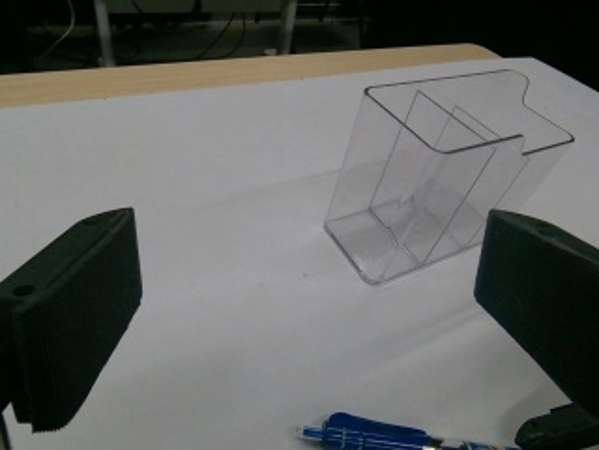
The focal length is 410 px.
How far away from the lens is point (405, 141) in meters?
0.197

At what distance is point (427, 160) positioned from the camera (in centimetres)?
18.9

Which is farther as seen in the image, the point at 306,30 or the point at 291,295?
the point at 306,30

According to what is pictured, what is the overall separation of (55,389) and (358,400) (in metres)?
0.166

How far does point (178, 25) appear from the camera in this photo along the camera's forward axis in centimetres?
196.2

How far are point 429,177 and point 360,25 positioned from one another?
2.430 m

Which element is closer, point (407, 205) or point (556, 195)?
point (407, 205)

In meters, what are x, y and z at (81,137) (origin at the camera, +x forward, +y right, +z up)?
(0.307, -0.169, 0.068)

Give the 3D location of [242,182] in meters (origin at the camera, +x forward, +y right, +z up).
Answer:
(0.302, -0.043, 0.031)

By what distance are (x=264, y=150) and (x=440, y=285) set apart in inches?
6.75

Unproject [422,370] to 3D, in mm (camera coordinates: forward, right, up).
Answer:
(220, 66, -78)

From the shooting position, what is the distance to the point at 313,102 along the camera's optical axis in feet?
1.329

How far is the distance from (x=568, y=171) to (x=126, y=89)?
43.8cm

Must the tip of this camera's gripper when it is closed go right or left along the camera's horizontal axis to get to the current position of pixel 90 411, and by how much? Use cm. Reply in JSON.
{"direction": "left", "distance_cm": 9.8}

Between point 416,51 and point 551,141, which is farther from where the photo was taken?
point 416,51

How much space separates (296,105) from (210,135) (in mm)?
100

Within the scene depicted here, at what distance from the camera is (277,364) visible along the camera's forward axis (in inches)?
8.20

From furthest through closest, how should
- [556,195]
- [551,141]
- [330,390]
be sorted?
[556,195], [551,141], [330,390]

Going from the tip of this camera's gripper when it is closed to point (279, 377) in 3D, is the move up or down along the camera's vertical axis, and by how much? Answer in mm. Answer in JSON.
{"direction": "down", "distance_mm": 69}

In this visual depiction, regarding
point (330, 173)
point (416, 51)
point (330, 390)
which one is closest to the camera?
point (330, 390)

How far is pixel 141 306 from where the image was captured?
217 mm

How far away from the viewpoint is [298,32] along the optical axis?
7.098ft

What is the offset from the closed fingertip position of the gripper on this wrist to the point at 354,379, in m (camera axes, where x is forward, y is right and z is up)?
(0.096, 0.023, -0.072)

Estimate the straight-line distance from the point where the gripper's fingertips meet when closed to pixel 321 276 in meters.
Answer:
0.142

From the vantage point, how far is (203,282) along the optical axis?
23.5cm

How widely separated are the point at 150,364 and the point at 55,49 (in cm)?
187.7

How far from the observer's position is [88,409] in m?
0.177
